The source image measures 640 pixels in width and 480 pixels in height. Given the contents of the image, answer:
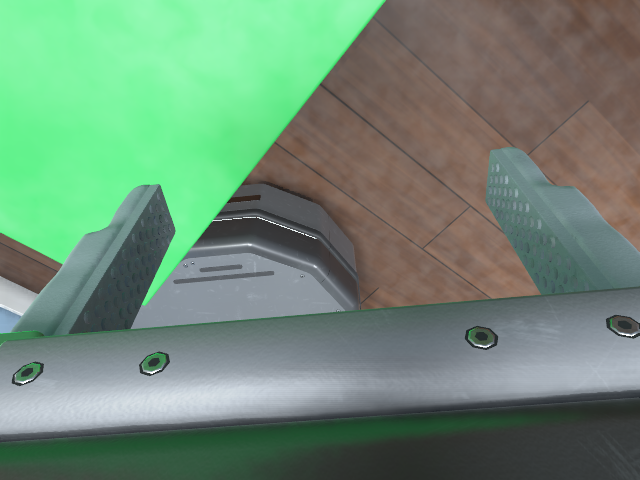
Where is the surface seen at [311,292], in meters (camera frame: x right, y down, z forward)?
(-0.017, 0.103, 0.919)

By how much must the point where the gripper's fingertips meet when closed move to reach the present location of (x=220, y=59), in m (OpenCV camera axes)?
(-0.051, -0.073, 0.070)

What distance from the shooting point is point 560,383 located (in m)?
0.062

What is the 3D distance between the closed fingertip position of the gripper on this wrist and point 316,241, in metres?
0.776

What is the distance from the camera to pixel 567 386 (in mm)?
62

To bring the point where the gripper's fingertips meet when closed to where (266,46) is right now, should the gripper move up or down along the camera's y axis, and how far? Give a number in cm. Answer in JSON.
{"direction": "up", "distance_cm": 7.8}

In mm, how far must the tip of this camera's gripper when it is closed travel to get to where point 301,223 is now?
806

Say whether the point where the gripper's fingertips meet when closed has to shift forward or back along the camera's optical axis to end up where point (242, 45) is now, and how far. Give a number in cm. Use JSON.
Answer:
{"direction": "forward", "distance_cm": 6.7}

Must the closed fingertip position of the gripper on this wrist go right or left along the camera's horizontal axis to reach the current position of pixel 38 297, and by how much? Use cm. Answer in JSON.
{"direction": "left", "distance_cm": 7.0}

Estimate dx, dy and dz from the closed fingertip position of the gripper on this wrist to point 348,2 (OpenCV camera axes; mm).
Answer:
(12, -95, 56)

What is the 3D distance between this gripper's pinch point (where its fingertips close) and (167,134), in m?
0.132

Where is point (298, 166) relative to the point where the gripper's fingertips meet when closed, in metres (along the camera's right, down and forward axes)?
(-0.050, -0.148, 0.889)

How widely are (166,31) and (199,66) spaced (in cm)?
2.1

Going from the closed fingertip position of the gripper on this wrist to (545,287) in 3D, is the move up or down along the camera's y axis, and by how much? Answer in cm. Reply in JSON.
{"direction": "down", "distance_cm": 2.9}

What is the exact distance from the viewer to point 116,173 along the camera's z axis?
0.268 meters

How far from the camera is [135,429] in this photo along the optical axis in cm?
6.5

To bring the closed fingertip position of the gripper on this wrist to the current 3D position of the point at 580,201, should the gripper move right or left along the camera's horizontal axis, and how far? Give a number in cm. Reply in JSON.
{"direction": "right", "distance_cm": 6.6}

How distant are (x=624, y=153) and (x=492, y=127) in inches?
12.24

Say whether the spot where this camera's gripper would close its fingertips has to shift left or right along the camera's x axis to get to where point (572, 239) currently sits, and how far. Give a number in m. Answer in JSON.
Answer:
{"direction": "right", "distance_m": 0.057}
